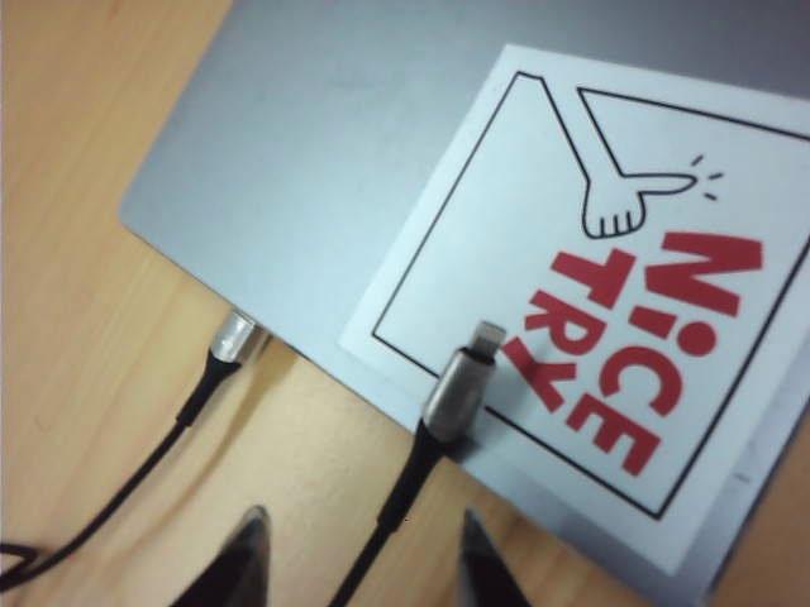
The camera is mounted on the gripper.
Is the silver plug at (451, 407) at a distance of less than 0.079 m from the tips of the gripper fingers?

Yes

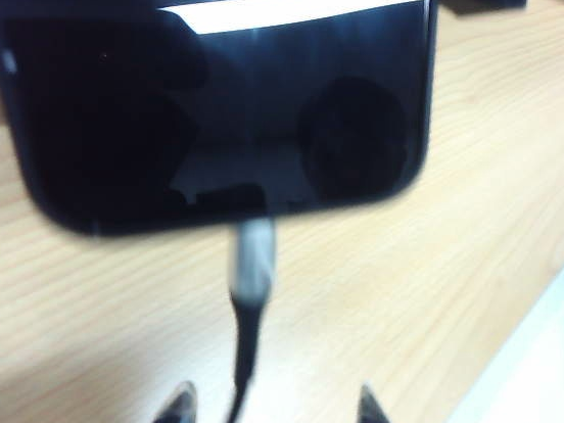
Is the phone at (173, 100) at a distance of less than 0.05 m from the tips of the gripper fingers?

No

